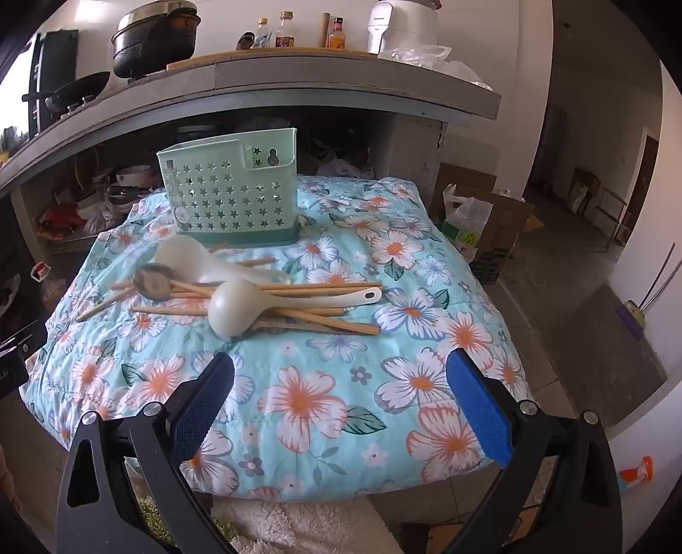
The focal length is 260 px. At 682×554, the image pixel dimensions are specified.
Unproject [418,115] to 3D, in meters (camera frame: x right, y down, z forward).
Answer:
(0.180, -0.371, 0.482)

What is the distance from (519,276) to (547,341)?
47.0 centimetres

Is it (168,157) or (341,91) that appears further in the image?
(341,91)

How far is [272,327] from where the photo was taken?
24.1cm

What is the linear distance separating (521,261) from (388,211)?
1.432m

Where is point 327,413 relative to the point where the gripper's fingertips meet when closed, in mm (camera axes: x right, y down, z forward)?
(-9, 62, 50)

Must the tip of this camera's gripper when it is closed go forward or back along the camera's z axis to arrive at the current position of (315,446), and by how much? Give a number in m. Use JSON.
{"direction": "forward", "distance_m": 0.029}

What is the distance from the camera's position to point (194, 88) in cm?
34.7

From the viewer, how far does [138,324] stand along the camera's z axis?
220 millimetres

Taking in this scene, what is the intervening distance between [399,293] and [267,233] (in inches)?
6.98

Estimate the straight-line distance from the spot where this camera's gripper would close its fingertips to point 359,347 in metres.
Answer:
0.105

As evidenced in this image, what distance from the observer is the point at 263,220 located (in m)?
0.309

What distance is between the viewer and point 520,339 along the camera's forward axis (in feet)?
2.913

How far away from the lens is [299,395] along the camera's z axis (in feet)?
0.624

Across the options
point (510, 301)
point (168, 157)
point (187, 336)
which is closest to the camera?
point (187, 336)

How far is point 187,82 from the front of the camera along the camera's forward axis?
0.334 m

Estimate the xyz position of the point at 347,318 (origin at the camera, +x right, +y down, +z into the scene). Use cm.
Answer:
(0.9, 3.6, 25.4)

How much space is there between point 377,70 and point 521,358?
105.1 centimetres

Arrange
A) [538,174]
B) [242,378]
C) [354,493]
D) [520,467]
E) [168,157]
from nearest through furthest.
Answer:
[520,467] → [354,493] → [242,378] → [168,157] → [538,174]

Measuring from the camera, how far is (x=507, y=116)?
89.9 cm

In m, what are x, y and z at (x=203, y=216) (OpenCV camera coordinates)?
(-0.174, -0.084, 0.300)

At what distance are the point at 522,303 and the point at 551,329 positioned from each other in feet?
0.683

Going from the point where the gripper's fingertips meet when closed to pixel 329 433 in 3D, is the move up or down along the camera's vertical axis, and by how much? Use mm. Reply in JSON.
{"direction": "down", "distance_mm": 73}

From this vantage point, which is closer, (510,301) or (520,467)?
(520,467)

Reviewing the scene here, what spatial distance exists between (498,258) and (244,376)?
1.170m

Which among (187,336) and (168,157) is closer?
(187,336)

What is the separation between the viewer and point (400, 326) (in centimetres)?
24.3
